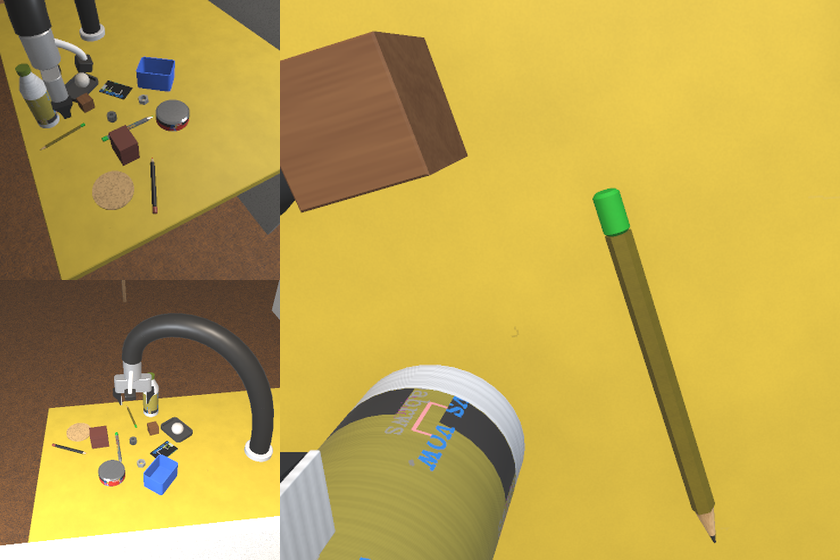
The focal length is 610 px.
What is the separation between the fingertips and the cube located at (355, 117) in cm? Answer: 10.0
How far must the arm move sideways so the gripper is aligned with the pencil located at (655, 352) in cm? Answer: right by 1.1
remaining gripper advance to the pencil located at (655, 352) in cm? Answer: 8.7
